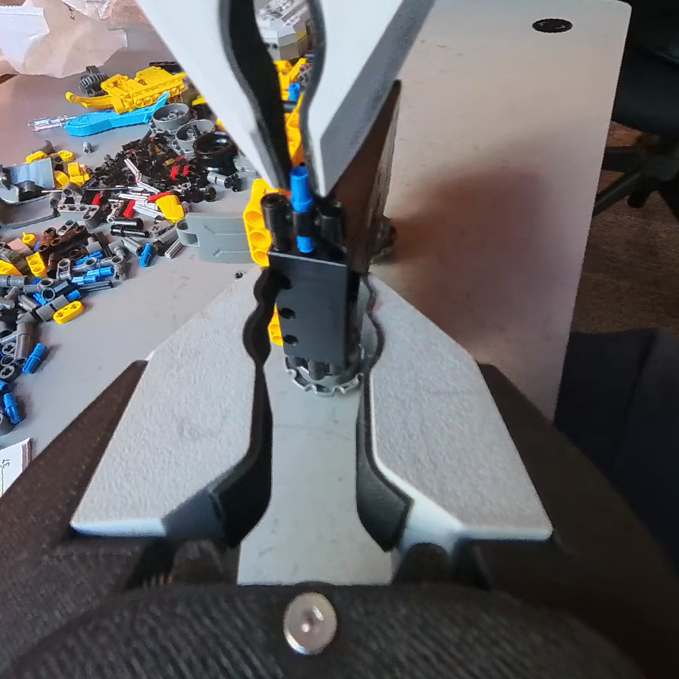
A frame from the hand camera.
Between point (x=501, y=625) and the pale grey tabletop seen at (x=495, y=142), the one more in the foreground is point (x=501, y=625).
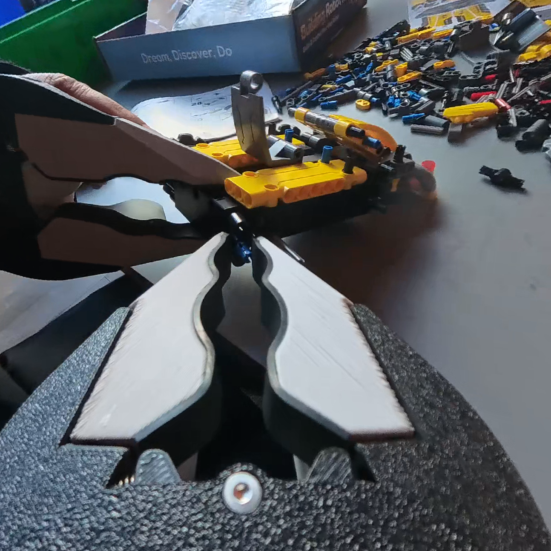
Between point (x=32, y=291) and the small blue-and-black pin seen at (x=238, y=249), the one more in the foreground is the small blue-and-black pin seen at (x=238, y=249).
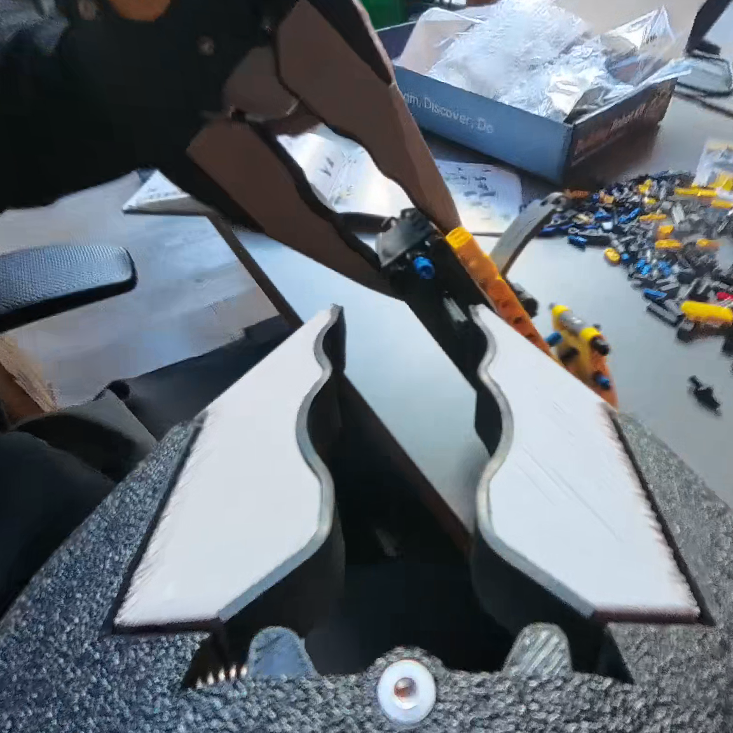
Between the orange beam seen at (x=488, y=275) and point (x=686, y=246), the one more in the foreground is the orange beam seen at (x=488, y=275).
